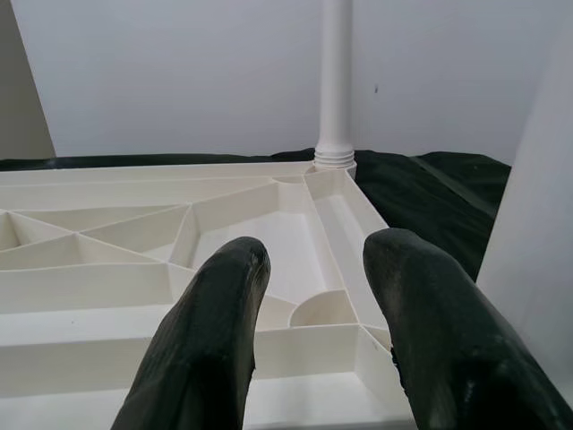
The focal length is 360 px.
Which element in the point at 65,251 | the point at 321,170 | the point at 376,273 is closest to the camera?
the point at 376,273

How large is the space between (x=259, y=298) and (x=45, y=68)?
2.028ft

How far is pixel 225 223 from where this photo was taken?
14.28 inches

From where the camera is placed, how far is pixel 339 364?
0.555ft

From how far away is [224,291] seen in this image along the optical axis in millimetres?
69

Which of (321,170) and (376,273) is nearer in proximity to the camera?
(376,273)

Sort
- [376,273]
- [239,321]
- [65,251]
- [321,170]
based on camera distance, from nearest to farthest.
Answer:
[239,321]
[376,273]
[65,251]
[321,170]

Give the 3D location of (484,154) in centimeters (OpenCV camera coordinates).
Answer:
(29.6, -8.1, 53.5)

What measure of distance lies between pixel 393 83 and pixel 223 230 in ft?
1.109

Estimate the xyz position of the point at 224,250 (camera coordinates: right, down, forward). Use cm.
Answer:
(-1.5, 1.0, 8.5)

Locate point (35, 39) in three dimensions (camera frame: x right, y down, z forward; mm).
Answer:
(-364, -245, 521)

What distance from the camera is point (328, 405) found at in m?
0.155

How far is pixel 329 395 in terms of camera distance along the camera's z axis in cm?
16.0

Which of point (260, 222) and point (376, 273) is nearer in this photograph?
point (376, 273)

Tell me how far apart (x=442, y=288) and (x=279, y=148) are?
1.619 ft

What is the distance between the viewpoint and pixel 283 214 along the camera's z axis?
38.9cm

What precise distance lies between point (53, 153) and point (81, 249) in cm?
38.7

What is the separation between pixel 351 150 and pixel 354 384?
0.315 m

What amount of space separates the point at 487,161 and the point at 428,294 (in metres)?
0.551

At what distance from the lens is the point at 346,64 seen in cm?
40.4

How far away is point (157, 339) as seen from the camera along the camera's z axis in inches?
2.58

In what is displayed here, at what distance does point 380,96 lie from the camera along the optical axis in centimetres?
52.3
